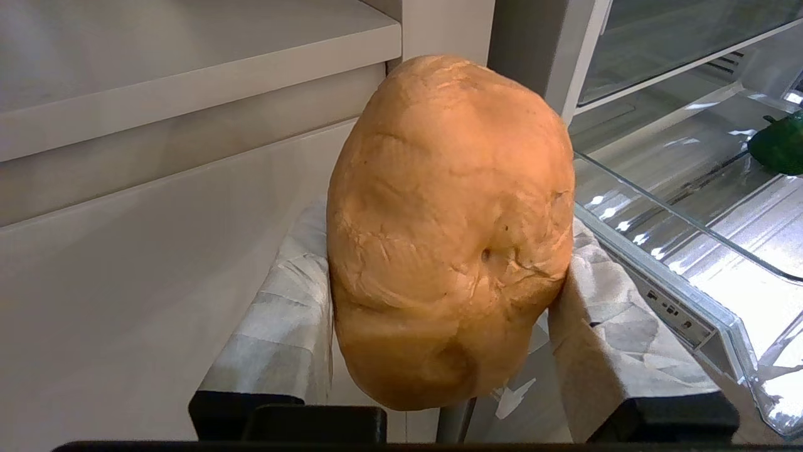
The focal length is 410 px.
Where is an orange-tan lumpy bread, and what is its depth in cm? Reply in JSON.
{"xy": [448, 226], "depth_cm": 9.7}
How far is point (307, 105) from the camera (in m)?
0.235
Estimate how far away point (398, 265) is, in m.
0.100
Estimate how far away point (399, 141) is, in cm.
9.7
